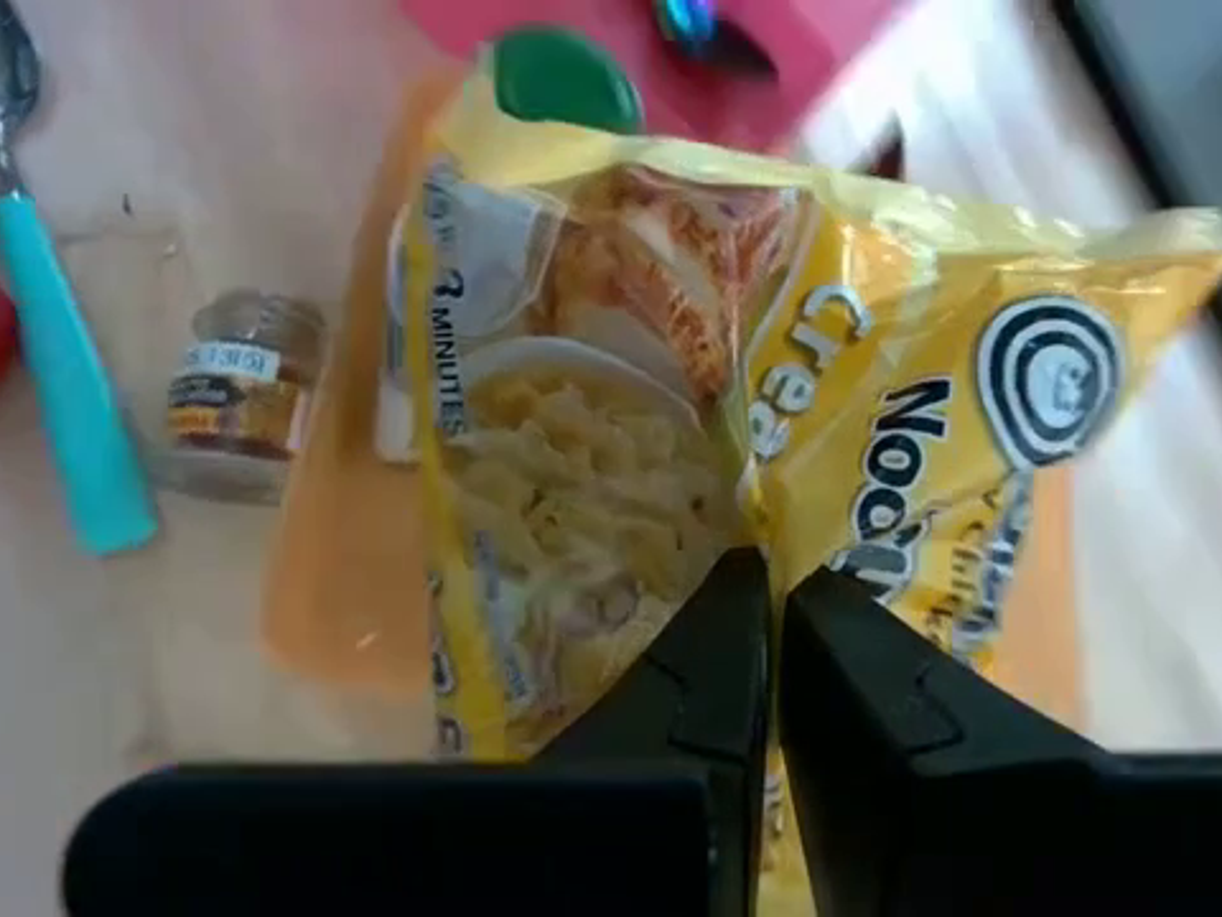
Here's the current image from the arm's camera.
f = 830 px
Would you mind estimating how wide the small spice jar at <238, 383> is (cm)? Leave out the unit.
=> 3.5
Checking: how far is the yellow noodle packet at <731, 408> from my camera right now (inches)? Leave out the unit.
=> 4.1
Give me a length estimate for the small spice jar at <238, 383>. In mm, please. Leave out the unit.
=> 63
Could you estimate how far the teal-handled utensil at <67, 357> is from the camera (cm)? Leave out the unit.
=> 23.5
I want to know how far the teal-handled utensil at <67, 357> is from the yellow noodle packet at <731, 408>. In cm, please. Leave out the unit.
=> 22.9
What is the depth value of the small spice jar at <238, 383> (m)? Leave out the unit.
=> 0.225
